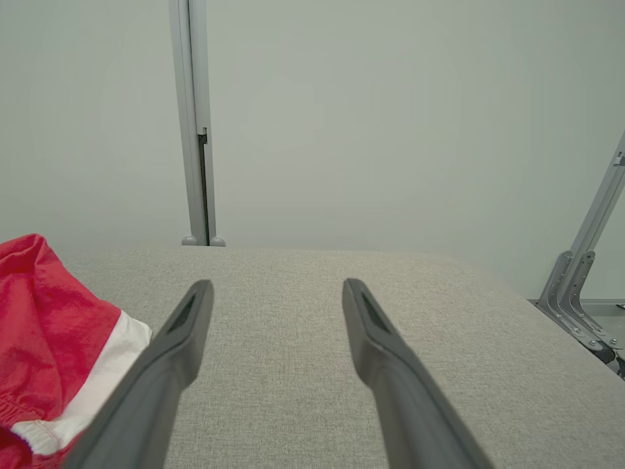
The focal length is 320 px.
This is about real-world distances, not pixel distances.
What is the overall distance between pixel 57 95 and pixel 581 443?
92.5cm

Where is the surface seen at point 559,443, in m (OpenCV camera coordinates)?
(0.175, 0.148, 0.241)

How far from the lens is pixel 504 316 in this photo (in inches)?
15.52

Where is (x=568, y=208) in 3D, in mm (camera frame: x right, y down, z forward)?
(645, -67, 885)

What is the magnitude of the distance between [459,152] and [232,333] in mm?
697

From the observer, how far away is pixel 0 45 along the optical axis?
551mm

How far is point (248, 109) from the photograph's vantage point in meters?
0.676

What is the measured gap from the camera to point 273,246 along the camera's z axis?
82.6 centimetres

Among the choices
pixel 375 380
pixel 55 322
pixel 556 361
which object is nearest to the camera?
pixel 375 380

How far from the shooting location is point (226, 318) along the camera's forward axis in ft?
1.009

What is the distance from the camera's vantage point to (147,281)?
0.351 meters

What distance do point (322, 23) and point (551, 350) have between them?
63.4 cm

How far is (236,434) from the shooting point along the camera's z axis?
204mm

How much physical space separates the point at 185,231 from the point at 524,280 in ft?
3.105

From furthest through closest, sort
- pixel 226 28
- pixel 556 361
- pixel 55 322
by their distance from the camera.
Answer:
1. pixel 226 28
2. pixel 556 361
3. pixel 55 322

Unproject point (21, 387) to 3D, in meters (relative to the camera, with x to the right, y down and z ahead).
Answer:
(-0.173, 0.092, 0.167)

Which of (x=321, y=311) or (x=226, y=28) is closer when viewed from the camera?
(x=321, y=311)

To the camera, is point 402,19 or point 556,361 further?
point 402,19

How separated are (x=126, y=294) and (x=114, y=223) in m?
0.519

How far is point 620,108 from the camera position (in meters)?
0.782

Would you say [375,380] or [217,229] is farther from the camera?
[217,229]

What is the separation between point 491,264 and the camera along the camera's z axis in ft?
3.076

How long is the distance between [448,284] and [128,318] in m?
0.381
